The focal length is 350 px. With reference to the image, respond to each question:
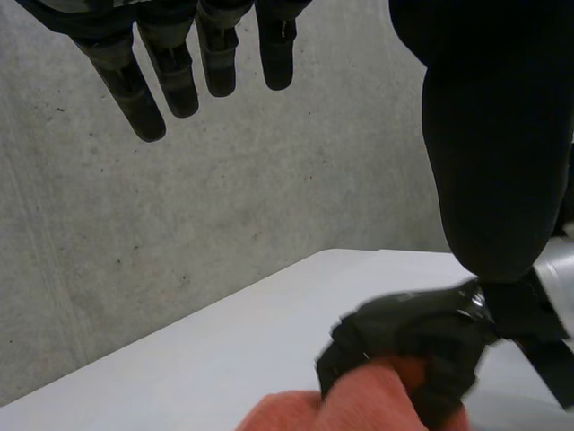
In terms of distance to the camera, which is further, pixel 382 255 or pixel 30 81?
pixel 382 255

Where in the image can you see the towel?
(359, 405)

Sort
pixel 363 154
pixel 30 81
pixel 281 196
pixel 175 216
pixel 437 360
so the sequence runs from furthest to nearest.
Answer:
1. pixel 363 154
2. pixel 281 196
3. pixel 175 216
4. pixel 30 81
5. pixel 437 360

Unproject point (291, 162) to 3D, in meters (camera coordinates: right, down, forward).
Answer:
(0.008, -0.147, 0.937)

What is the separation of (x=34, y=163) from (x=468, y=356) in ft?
2.089

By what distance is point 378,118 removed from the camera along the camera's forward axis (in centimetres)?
123.1

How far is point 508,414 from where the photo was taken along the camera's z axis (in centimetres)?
32.4

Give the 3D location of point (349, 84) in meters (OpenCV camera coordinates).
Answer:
(0.195, -0.424, 1.115)

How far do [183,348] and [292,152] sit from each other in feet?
1.848

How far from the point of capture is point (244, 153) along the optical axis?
83.3 centimetres

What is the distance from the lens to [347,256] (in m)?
0.892

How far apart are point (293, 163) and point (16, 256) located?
62.7 cm

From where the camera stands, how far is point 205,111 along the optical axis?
762mm

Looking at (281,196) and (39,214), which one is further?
(281,196)

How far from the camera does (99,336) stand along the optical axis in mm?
614

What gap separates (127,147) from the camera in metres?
0.649

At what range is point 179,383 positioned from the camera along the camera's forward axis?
1.577ft

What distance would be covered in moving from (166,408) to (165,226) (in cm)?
35.5
